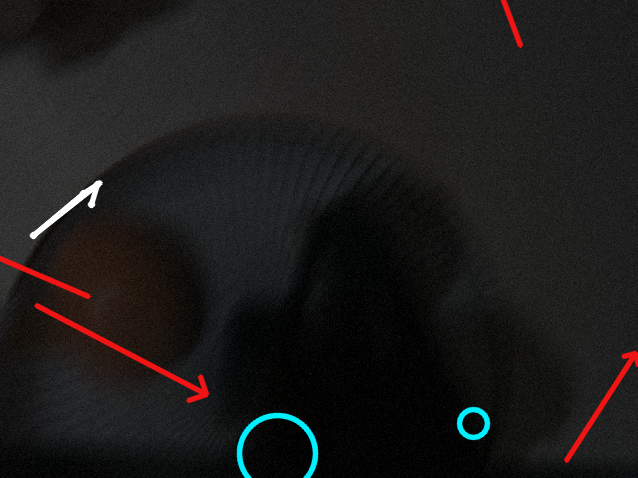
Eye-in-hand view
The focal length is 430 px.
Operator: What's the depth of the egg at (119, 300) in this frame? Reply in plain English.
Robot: Approximately 13.2 cm.
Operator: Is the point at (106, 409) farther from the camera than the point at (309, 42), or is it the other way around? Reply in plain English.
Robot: It's the point at (309, 42).
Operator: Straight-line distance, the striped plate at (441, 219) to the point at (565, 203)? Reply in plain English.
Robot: Looks like 8.8 cm.
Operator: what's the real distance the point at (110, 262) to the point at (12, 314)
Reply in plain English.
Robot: That's roughly 4.6 cm.
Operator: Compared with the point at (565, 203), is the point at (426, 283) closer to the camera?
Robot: yes
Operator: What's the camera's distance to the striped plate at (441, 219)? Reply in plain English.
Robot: The depth is 17.7 cm.
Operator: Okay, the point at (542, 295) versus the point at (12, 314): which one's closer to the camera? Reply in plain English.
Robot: The point at (12, 314) is closest.
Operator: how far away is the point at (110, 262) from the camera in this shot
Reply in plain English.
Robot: I'd estimate 13.4 cm.
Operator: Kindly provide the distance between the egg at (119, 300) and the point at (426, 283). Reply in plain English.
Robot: Estimated: 11.6 cm.
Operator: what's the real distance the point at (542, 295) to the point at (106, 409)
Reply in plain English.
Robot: The distance is about 20.0 cm.
